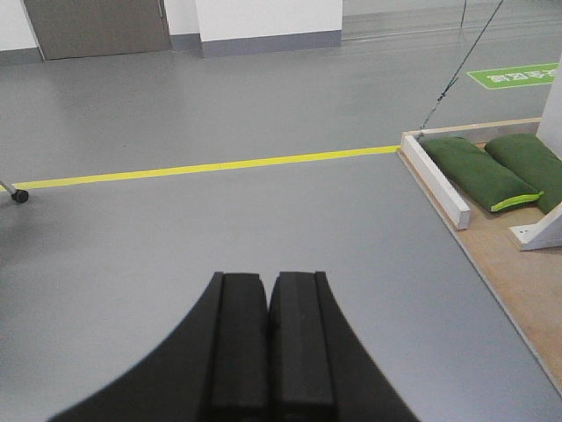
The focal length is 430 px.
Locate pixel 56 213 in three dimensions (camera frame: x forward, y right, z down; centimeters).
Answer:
(165.9, -81.0, 8.2)

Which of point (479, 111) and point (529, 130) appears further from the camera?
point (479, 111)

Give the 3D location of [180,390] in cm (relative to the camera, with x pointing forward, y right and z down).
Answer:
(8.4, -1.7, 3.8)

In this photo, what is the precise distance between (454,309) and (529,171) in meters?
0.671

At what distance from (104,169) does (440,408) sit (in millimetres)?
1557

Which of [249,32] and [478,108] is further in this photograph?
[249,32]

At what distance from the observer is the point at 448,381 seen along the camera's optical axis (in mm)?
1020

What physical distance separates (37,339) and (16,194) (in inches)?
28.79

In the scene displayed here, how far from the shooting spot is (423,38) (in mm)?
3034

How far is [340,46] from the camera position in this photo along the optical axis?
3.031 m

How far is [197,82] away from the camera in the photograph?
8.733 ft

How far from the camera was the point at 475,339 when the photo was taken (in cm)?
110.3

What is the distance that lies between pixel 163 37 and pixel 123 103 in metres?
0.945

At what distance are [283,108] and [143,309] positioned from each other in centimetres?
136.2

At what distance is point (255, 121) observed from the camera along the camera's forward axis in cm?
218.2

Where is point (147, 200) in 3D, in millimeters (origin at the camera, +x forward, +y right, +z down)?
(1686, -478, 32)

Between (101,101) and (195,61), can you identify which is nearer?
(101,101)

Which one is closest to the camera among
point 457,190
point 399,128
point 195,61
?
point 457,190

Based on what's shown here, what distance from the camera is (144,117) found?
7.572 ft

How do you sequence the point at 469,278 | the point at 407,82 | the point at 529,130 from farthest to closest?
the point at 407,82
the point at 529,130
the point at 469,278

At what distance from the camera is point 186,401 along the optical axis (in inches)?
3.17

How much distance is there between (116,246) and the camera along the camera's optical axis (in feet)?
4.858

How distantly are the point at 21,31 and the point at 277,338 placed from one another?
365.8 centimetres
